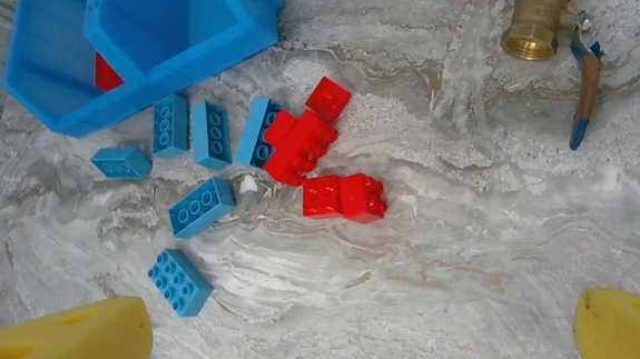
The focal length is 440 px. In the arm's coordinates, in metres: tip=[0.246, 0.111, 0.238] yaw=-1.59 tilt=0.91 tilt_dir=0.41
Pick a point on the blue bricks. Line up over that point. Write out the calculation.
Blue bricks: at (202, 206)
Spot straight below the gripper: (527, 309)
Offset right in the image ≈ -0.271 m
Offset up in the image ≈ 0.096 m
Image right, in the arm's axes = (cos(yaw), sin(yaw)) = (cos(-1.59), sin(-1.59)) = (-0.019, -1.000)
Image up, in the arm's axes = (-sin(yaw), cos(yaw)) = (1.000, -0.019)
Move = offset right · image right + offset up · image up = -0.271 · (-0.019, -1.000) + 0.096 · (1.000, -0.019) = (0.101, 0.269) m
Target = tip + move = (0.246, 0.111) + (0.101, 0.269) = (0.347, 0.380) m
Distance to move = √(0.101² + 0.269²) = 0.287 m
Lined up to begin with (within 0.02 m)? 0.287 ≥ 0.02, so no
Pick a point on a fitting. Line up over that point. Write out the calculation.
Fitting: at (537, 12)
Spot straight below the gripper: (527, 309)
Offset right in the image ≈ 0.040 m
Offset up in the image ≈ 0.190 m
Image right, in the arm's axes = (cos(yaw), sin(yaw)) = (cos(-1.59), sin(-1.59)) = (-0.019, -1.000)
Image up, in the arm's axes = (-sin(yaw), cos(yaw)) = (1.000, -0.019)
Move = offset right · image right + offset up · image up = 0.040 · (-0.019, -1.000) + 0.190 · (1.000, -0.019) = (0.189, -0.044) m
Target = tip + move = (0.246, 0.111) + (0.189, -0.044) = (0.435, 0.067) m
Distance to move = √(0.189² + (-0.044)²) = 0.194 m
Lined up to begin with (within 0.02 m)? 0.194 ≥ 0.02, so no
